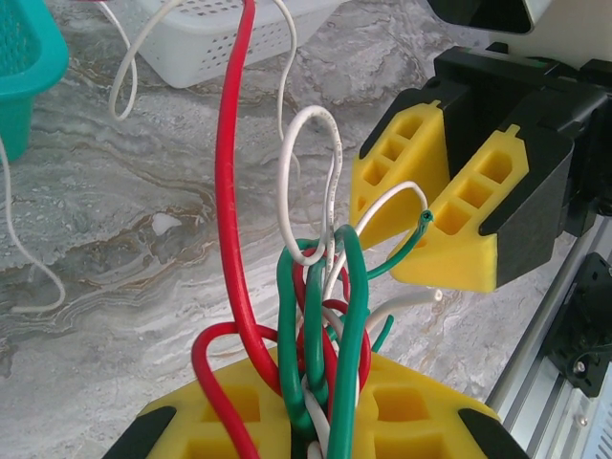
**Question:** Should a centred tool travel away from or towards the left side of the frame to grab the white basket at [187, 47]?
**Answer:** towards

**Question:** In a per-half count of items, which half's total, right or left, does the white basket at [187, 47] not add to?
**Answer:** right

